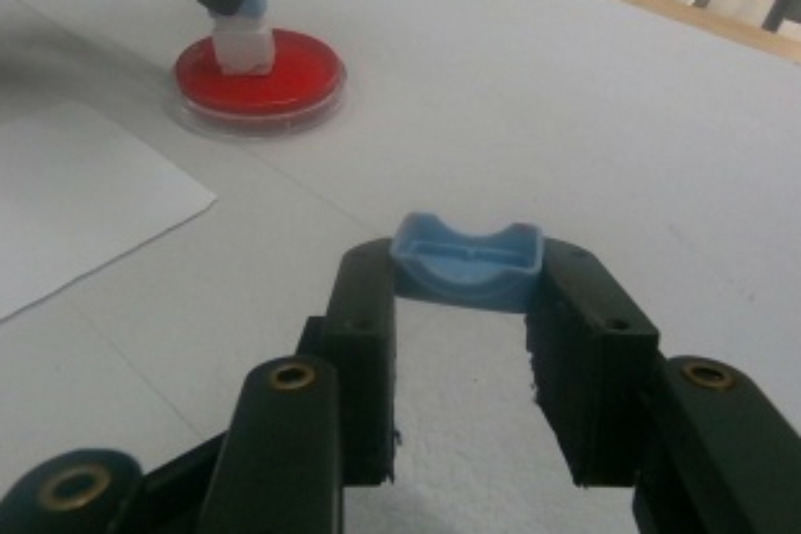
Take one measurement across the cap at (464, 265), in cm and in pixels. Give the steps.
Physical span ≈ 1.1 cm
Opposite edges: (460, 304), (468, 235)
Apparent span = √((468 - 460)² + (304 - 235)²) = 69 px
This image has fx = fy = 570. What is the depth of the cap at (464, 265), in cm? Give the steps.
Distance = focal length × physical span / apparent span = 570 × 1.1 / 69 = 9.1 cm
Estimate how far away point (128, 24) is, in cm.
31.0
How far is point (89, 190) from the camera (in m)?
0.214
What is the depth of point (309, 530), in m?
0.046
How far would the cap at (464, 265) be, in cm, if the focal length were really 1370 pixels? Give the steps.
Distance = focal length × physical span / apparent span = 1370 × 1.1 / 69 = 21.8 cm
